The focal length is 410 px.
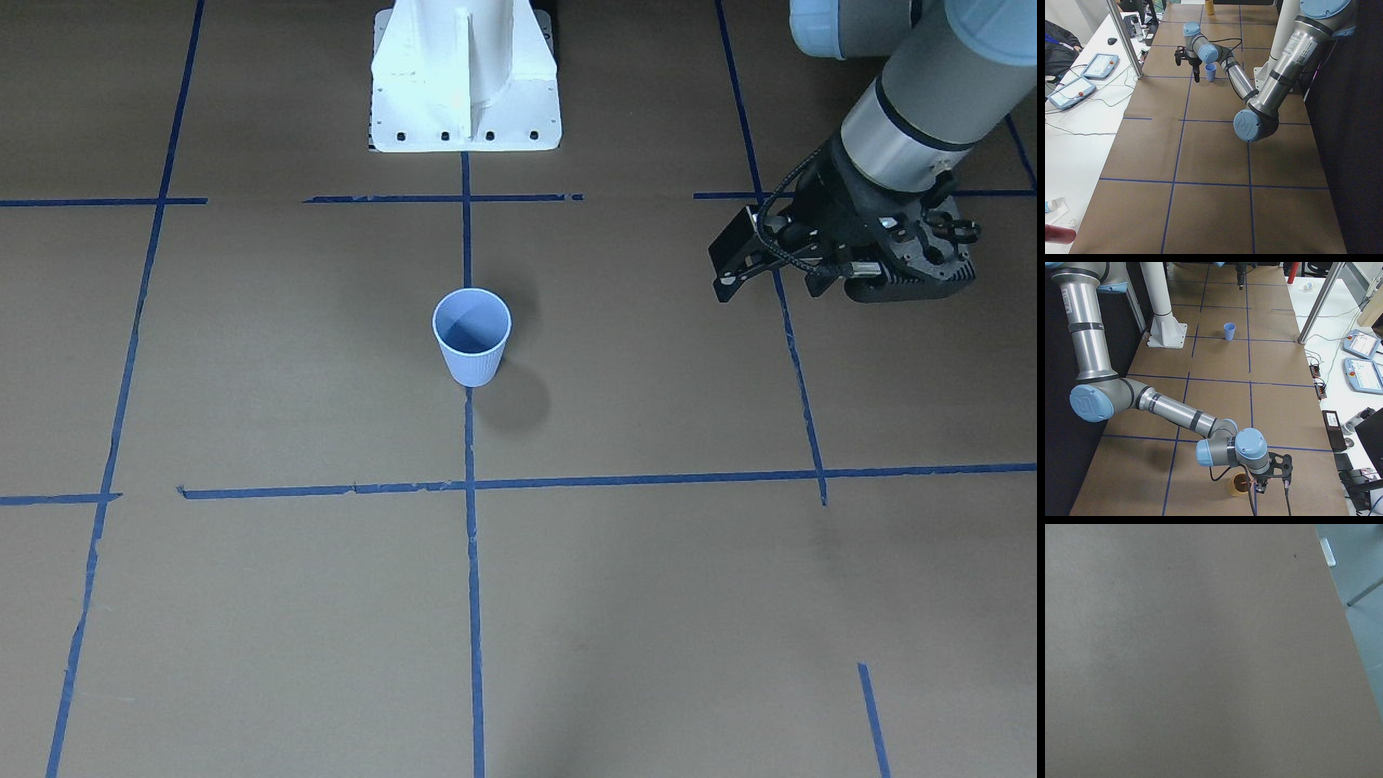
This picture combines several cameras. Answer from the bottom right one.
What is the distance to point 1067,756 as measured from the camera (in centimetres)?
35.1

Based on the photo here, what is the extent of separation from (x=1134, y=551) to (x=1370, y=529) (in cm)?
135.8

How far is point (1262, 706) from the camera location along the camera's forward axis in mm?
390

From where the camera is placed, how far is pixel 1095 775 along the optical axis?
350mm

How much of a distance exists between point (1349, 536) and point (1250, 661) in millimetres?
1301

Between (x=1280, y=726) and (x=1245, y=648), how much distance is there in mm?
79

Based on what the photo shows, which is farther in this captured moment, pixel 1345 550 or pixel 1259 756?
pixel 1345 550

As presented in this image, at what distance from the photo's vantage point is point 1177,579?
41.8cm

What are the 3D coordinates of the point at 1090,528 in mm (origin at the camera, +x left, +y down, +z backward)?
(129, -128, -421)

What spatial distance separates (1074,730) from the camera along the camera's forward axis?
0.359m

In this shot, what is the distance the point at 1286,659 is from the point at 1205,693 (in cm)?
8.6

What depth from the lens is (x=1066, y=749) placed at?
13.88 inches

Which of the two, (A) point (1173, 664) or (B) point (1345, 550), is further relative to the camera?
(B) point (1345, 550)

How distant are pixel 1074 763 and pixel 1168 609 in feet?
0.550

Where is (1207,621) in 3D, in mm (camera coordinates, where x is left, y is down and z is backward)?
(6, -29, -408)

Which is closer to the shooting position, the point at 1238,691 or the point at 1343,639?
the point at 1238,691

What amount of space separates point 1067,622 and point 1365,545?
1388 mm

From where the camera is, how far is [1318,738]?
0.388m

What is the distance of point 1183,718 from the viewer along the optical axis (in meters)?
0.376

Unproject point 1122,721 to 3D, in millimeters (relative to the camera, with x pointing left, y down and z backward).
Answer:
(82, 63, -367)

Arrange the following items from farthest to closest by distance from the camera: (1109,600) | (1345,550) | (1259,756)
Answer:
(1345,550) → (1109,600) → (1259,756)

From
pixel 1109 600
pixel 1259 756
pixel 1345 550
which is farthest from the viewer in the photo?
pixel 1345 550

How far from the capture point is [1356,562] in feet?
4.986
